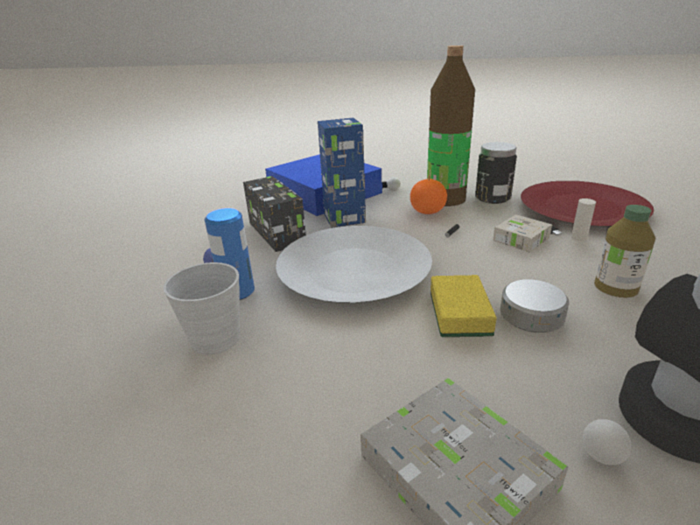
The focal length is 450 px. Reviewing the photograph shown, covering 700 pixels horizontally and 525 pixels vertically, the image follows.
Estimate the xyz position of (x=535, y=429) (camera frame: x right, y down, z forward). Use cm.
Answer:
(19.0, 17.1, 46.5)

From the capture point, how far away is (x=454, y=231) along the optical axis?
2.827 ft

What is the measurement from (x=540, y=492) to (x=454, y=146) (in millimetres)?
693

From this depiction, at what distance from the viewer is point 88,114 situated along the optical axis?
7.007ft

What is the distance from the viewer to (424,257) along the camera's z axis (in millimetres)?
746

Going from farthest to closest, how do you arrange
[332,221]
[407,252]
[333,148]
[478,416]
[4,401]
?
[332,221] > [333,148] > [407,252] > [4,401] > [478,416]

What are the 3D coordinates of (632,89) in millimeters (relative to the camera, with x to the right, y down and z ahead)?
(1286, -788, 2071)

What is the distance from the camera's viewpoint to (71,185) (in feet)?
4.018

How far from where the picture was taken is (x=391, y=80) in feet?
8.762

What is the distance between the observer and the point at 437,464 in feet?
1.306

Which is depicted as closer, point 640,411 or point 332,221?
point 640,411

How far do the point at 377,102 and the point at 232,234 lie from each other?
1.606 metres

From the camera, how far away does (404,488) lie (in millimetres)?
391

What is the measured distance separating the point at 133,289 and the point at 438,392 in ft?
1.732

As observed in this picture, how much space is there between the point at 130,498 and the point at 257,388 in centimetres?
16.3

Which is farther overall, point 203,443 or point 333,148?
point 333,148

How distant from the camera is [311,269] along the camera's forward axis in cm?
76.4
